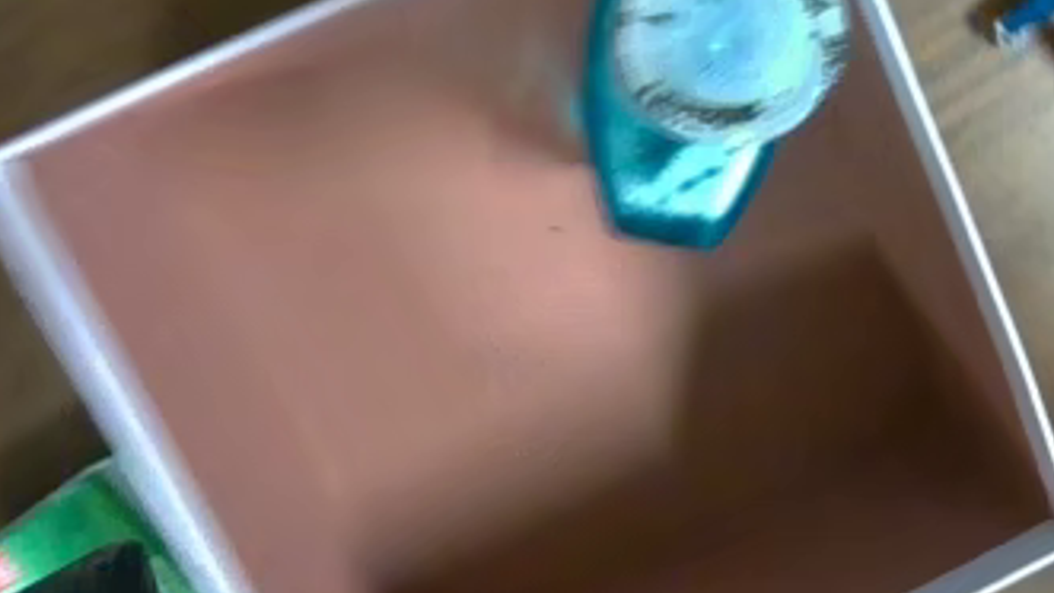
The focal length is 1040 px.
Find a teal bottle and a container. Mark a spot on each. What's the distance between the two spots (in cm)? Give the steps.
Teal bottle: pixel (708, 36), depth ≈ 14.1 cm
Container: pixel (450, 387), depth ≈ 32.4 cm
Difference across the image ≈ 10.7 cm
Depth difference = 32.4 − 14.1 = 18.3 cm
Distance = √(difference across the image² + depth difference²) = √(10.7² + 18.3²) = 21.2 cm
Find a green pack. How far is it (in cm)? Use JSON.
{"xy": [81, 521], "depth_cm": 29.2}
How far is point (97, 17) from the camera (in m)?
0.297
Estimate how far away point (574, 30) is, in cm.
31.0
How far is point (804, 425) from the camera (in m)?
0.337
